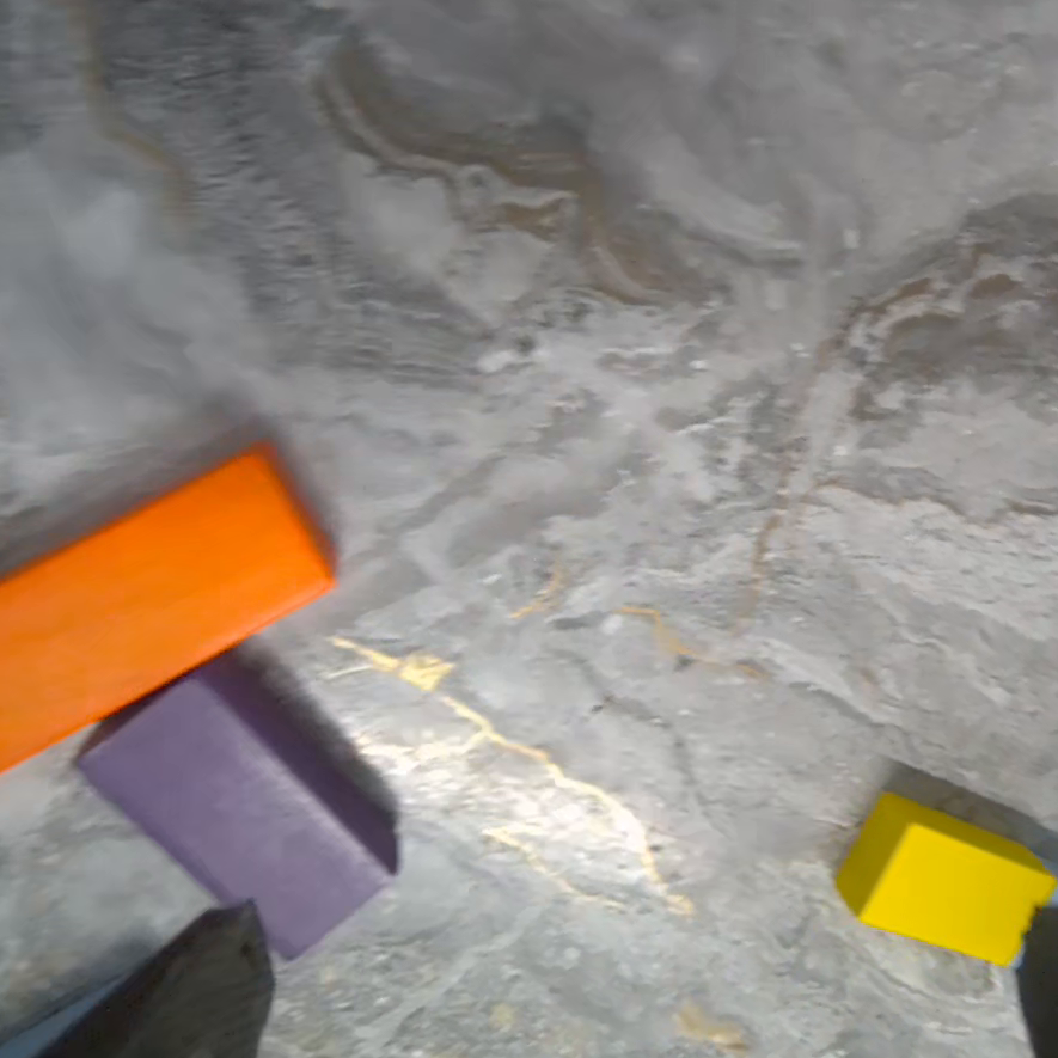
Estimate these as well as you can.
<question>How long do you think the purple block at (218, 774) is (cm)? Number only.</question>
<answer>6</answer>
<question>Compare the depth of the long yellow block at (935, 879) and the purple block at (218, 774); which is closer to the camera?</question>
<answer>purple block</answer>
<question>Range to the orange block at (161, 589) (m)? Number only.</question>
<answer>0.15</answer>
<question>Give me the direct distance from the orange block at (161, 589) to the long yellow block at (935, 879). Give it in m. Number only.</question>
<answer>0.20</answer>
